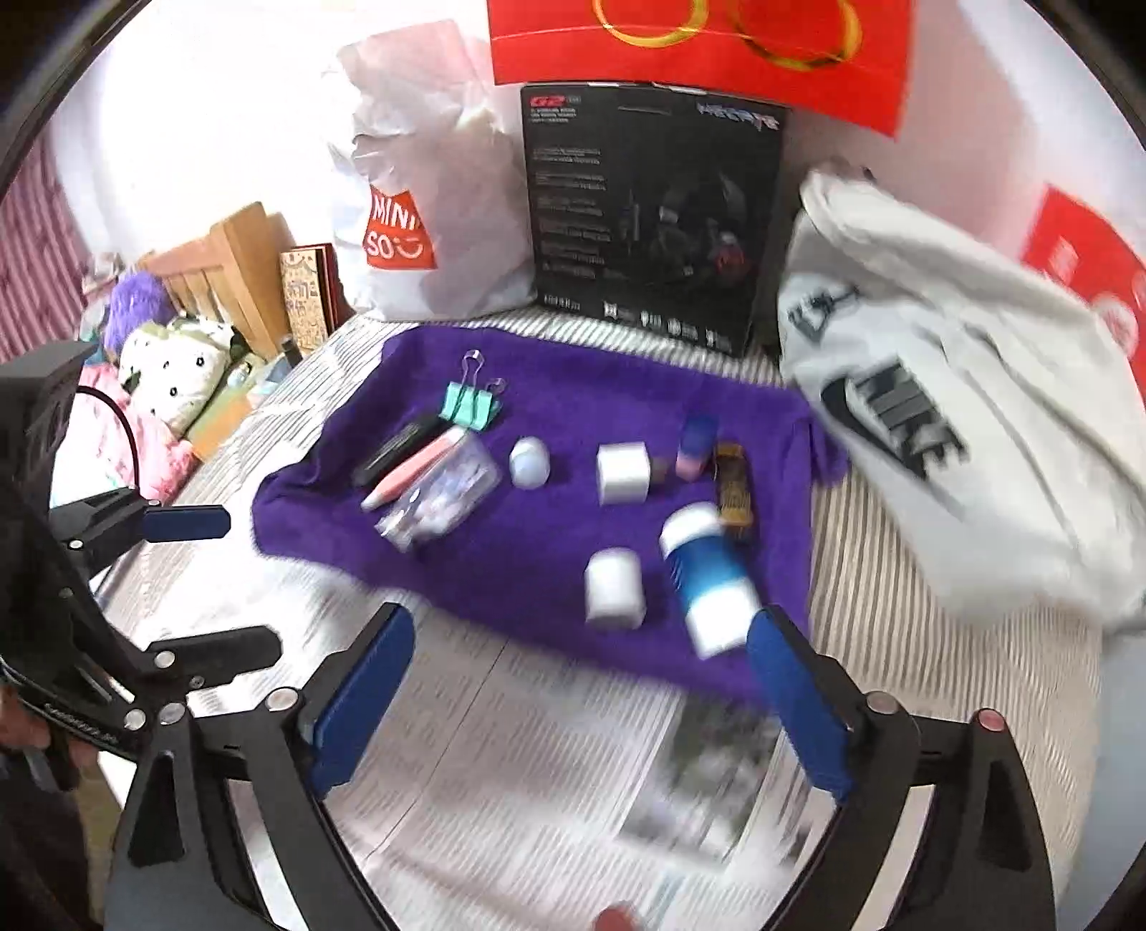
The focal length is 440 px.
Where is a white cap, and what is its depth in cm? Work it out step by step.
Location: (694, 521)
Opposite edges: (660, 538), (719, 514)
Apparent size = sqrt((719 - 660)^2 + (538 - 514)^2) = 64 px
Real size: about 3.6 cm
Distance = focal length * real size / apparent size = 440 * 3.6 / 64 = 24.8 cm
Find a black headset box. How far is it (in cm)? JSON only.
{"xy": [650, 185], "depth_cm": 28.0}
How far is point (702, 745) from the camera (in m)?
0.19
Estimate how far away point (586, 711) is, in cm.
20.8
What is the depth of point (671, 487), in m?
0.29
